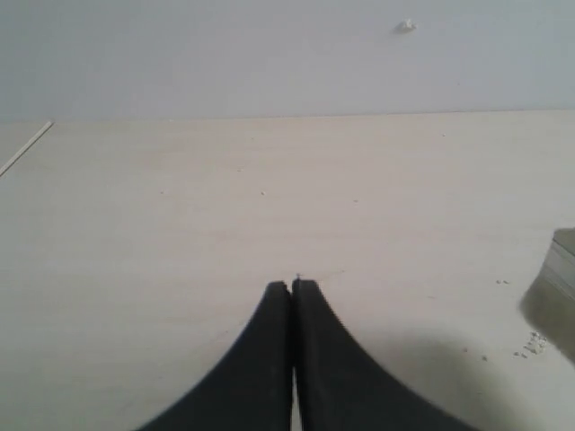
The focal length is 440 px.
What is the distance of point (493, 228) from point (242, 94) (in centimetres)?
39.9

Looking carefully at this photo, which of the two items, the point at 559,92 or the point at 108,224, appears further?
the point at 559,92

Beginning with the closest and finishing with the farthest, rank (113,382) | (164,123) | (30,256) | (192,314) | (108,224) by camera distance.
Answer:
(113,382), (192,314), (30,256), (108,224), (164,123)

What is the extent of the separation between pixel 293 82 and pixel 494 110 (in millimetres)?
308

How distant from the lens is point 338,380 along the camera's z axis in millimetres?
71

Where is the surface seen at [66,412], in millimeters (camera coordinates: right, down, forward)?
(-146, 145, 298)

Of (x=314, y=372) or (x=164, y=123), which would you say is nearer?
(x=314, y=372)

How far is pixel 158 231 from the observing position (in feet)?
1.504

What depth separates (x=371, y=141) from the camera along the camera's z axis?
0.609 m

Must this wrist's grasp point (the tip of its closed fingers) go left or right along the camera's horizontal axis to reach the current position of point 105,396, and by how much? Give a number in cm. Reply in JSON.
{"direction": "left", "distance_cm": 12.6}

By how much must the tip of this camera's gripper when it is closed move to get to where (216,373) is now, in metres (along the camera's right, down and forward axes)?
(-0.014, -0.002, -0.044)

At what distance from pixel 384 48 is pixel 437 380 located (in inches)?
18.05

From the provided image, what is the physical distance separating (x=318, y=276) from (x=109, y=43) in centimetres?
45.9

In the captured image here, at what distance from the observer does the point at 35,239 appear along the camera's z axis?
1.490 feet

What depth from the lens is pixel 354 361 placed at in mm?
77

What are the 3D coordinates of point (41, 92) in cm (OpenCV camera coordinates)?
(-36.6, -15.6, 67.1)

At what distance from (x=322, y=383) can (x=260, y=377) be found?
0.41 inches

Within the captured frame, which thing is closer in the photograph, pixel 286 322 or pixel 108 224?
pixel 286 322

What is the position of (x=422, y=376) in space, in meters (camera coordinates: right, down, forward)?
(0.095, 0.126, 0.309)

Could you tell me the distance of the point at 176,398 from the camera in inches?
11.96

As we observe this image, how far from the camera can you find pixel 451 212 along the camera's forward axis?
46.5 centimetres

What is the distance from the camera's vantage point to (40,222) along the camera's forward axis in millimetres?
479

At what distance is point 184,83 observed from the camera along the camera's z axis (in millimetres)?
658

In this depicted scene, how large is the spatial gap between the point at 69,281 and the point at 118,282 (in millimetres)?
45

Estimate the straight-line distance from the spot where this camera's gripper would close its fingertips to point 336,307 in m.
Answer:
0.254

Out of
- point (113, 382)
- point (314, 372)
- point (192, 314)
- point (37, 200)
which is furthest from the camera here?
point (37, 200)

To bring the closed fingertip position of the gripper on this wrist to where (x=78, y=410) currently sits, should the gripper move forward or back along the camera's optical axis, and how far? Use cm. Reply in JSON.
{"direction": "forward", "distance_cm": 17.9}
